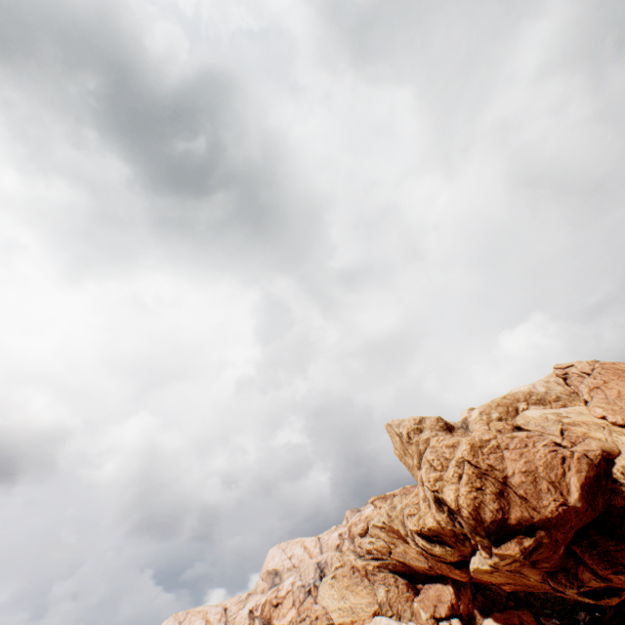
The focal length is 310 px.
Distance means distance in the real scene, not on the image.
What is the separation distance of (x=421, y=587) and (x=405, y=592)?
425cm

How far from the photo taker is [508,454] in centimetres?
4581

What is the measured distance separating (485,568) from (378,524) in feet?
83.4

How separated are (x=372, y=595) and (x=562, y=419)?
2477 inches

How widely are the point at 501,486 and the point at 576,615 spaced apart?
46.1 metres

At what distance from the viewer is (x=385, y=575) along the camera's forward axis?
2943 inches

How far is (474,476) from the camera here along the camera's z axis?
45.8 metres

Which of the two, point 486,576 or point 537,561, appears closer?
point 537,561

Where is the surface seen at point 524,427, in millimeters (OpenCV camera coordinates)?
(34749, 18772, 51125)

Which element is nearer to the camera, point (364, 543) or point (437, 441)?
point (437, 441)

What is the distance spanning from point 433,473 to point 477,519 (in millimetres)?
8190

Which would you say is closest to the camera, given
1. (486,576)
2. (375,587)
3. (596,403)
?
(596,403)

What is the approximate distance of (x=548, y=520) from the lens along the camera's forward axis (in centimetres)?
4088

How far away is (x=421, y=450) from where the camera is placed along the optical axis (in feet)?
190

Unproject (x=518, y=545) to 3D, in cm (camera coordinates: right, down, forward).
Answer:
(2746, 3112, 4175)

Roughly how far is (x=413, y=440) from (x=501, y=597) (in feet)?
151

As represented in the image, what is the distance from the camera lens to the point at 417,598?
68438mm

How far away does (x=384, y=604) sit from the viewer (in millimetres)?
73812

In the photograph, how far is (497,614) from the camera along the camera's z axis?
63625mm

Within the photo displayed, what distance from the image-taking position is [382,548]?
2992 inches

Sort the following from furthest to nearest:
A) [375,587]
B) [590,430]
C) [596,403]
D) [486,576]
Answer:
[375,587], [486,576], [596,403], [590,430]

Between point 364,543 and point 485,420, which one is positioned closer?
point 485,420

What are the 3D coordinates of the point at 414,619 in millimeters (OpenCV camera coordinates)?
(22533, 67814, 69000)
